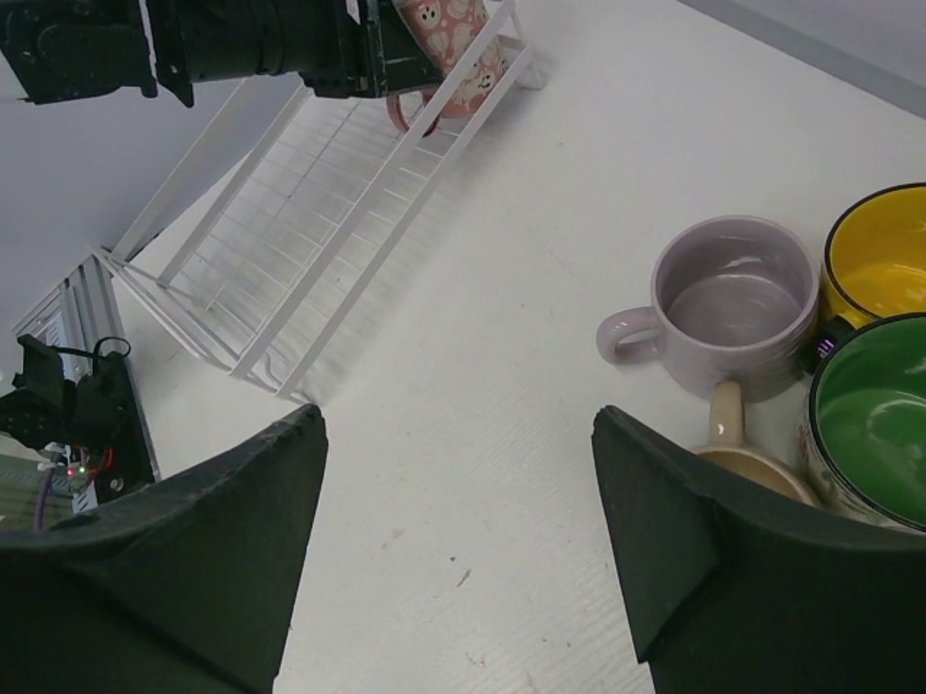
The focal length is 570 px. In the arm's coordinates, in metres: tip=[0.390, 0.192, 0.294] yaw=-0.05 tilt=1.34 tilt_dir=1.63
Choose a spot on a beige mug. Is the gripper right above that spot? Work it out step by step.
Beige mug: at (728, 451)
Where the gripper would land: (625, 534)
Gap right in the image: about 0.070 m
Gap up in the image: about 0.029 m
Image right, in the arm's axes = (cos(yaw), sin(yaw)) = (cos(-0.05), sin(-0.05)) = (0.999, -0.050)
Image up, in the arm's axes = (-sin(yaw), cos(yaw)) = (0.050, 0.999)
Move = gap right * image right + gap up * image up = 0.070 * (0.999, -0.050) + 0.029 * (0.050, 0.999) = (0.071, 0.025) m
Target = tip + move = (0.390, 0.192) + (0.071, 0.025) = (0.461, 0.217) m
Length of the move = sqrt(0.071^2 + 0.025^2) = 0.075 m
Lined up (within 0.02 m)? 0.075 >= 0.02, so no
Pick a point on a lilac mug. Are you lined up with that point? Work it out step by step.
Lilac mug: at (731, 317)
Where the gripper would land: (625, 534)
Gap right in the image: about 0.091 m
Gap up in the image: about 0.145 m
Image right, in the arm's axes = (cos(yaw), sin(yaw)) = (cos(-0.05), sin(-0.05)) = (0.999, -0.050)
Image up, in the arm's axes = (-sin(yaw), cos(yaw)) = (0.050, 0.999)
Move = gap right * image right + gap up * image up = 0.091 * (0.999, -0.050) + 0.145 * (0.050, 0.999) = (0.098, 0.140) m
Target = tip + move = (0.390, 0.192) + (0.098, 0.140) = (0.488, 0.332) m
Length of the move = sqrt(0.098^2 + 0.140^2) = 0.171 m
Lined up (within 0.02 m)? 0.171 >= 0.02, so no
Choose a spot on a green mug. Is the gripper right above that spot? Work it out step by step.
Green mug: at (863, 422)
Where the gripper would land: (625, 534)
Gap right in the image: about 0.151 m
Gap up in the image: about 0.059 m
Image right, in the arm's axes = (cos(yaw), sin(yaw)) = (cos(-0.05), sin(-0.05)) = (0.999, -0.050)
Image up, in the arm's axes = (-sin(yaw), cos(yaw)) = (0.050, 0.999)
Move = gap right * image right + gap up * image up = 0.151 * (0.999, -0.050) + 0.059 * (0.050, 0.999) = (0.154, 0.051) m
Target = tip + move = (0.390, 0.192) + (0.154, 0.051) = (0.544, 0.243) m
Length of the move = sqrt(0.154^2 + 0.051^2) = 0.162 m
Lined up (within 0.02 m)? 0.162 >= 0.02, so no
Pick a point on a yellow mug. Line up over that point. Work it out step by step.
Yellow mug: at (873, 281)
Where the gripper would land: (625, 534)
Gap right in the image: about 0.178 m
Gap up in the image: about 0.149 m
Image right, in the arm's axes = (cos(yaw), sin(yaw)) = (cos(-0.05), sin(-0.05)) = (0.999, -0.050)
Image up, in the arm's axes = (-sin(yaw), cos(yaw)) = (0.050, 0.999)
Move = gap right * image right + gap up * image up = 0.178 * (0.999, -0.050) + 0.149 * (0.050, 0.999) = (0.185, 0.140) m
Target = tip + move = (0.390, 0.192) + (0.185, 0.140) = (0.575, 0.332) m
Length of the move = sqrt(0.185^2 + 0.140^2) = 0.232 m
Lined up to begin with (within 0.02 m)? 0.232 >= 0.02, so no
